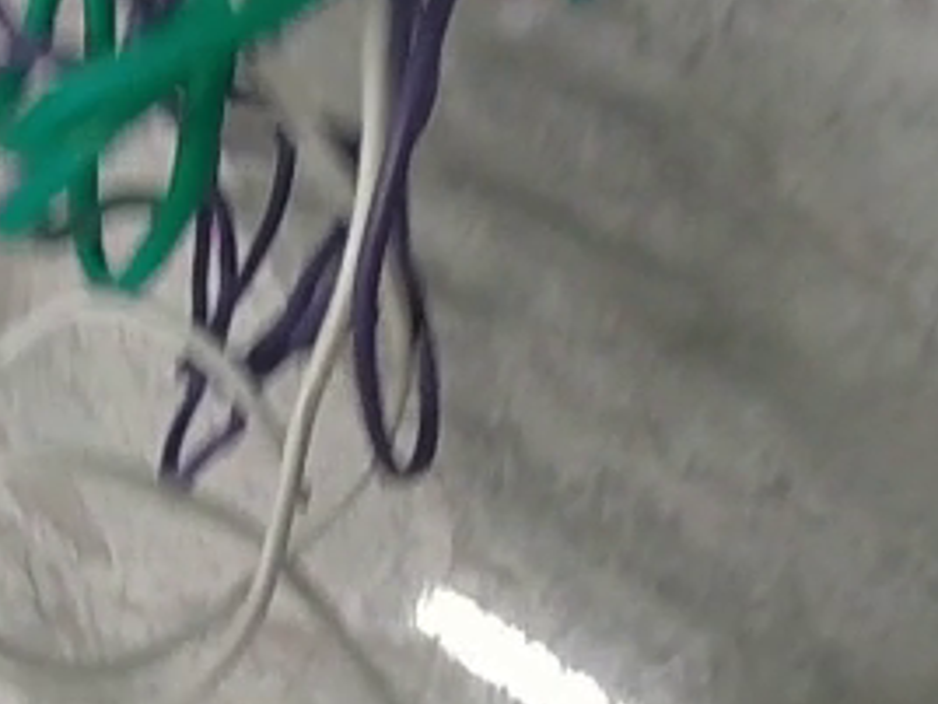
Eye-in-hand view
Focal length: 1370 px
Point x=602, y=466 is 0.0 centimetres above the tabletop.
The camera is 12.5 centimetres above the tabletop.
